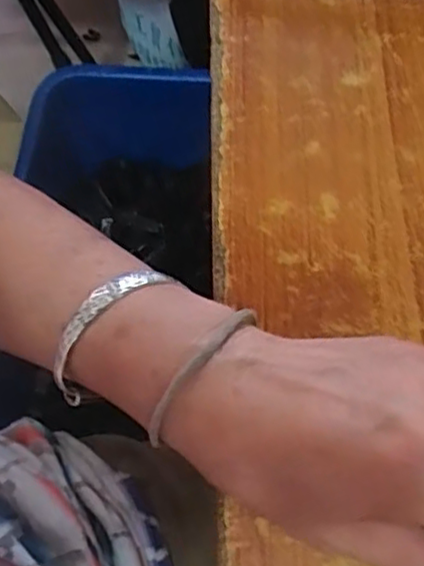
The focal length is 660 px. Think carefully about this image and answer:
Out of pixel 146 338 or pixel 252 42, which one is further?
pixel 252 42

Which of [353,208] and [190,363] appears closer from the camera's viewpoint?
[190,363]

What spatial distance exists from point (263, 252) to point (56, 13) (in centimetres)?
86.8

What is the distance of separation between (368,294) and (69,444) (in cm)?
24.1

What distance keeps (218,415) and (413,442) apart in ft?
0.21

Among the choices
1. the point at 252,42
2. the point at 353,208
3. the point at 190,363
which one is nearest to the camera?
the point at 190,363

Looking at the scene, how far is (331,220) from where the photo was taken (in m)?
0.30

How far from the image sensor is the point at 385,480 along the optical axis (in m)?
0.19

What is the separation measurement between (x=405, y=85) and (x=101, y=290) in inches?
7.57

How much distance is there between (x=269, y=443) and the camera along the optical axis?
210mm

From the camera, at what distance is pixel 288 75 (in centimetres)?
33.7

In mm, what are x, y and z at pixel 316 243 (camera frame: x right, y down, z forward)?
(49, -18, 299)

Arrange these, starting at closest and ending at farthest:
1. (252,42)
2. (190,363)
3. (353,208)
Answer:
(190,363), (353,208), (252,42)

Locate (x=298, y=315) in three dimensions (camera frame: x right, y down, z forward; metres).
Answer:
(0.039, 0.014, 0.288)

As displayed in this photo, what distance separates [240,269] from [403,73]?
139mm

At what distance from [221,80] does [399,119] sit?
9.3 centimetres

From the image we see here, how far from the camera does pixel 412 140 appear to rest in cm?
31.7

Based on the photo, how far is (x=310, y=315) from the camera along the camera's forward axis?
11.33 inches

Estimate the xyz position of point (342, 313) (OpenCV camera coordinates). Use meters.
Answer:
(0.059, 0.013, 0.286)

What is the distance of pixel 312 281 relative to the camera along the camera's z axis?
29.3 centimetres

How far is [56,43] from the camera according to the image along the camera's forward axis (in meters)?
1.11

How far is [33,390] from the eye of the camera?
0.68 m
